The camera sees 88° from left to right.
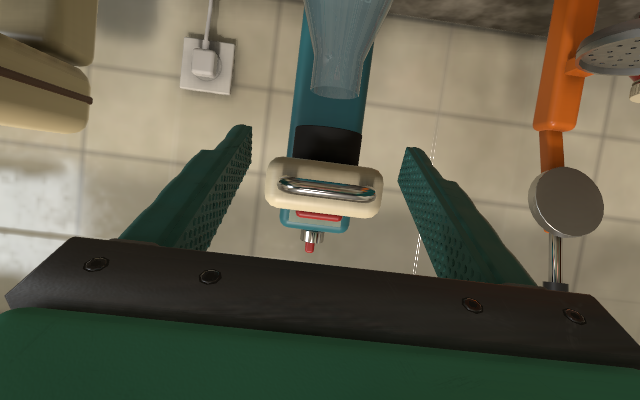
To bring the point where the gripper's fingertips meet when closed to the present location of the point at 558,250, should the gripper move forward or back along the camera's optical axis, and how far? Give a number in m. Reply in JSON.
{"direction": "forward", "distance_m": 0.130}

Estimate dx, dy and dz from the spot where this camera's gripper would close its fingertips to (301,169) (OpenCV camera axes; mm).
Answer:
(-17, 8, 9)

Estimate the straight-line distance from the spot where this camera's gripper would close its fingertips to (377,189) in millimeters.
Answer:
41

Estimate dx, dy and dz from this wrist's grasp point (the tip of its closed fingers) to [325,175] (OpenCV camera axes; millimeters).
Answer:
(-1, 12, 9)

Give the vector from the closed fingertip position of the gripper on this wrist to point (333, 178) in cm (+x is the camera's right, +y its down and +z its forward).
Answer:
(0.4, 1.4, 1.0)

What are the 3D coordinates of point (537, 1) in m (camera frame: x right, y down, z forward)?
(0.312, -0.285, 0.477)

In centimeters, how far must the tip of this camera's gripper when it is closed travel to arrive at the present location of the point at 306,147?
3.6

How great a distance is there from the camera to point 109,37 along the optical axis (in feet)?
1.819

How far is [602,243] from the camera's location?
24.27 inches

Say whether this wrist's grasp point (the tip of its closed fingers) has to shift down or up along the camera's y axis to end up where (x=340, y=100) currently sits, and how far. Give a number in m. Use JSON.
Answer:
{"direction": "up", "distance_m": 0.065}

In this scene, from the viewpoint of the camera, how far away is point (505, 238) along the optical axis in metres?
0.609

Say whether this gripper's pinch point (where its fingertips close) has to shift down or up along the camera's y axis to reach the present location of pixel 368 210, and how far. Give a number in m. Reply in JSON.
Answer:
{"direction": "down", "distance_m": 0.035}

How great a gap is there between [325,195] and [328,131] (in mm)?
66

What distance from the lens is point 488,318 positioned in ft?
0.236

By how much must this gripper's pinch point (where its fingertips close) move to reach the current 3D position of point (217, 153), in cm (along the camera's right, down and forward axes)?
(-5.2, 0.7, -5.1)

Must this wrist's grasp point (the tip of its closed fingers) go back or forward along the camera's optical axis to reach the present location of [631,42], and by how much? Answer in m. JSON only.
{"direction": "forward", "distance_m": 0.056}

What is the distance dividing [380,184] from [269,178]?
0.240 feet

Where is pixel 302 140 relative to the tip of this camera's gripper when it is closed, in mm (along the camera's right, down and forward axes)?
(-17, -15, 34)

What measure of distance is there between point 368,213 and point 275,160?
71 mm

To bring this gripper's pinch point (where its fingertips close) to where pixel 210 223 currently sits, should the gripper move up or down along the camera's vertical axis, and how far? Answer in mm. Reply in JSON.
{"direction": "down", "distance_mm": 37}
